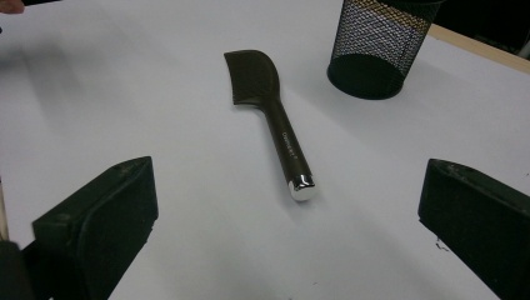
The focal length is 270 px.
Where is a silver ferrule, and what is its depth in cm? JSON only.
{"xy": [303, 186], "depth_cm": 18.1}
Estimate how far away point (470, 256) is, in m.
0.07
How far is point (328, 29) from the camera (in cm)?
38.4
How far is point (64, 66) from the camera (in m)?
0.30
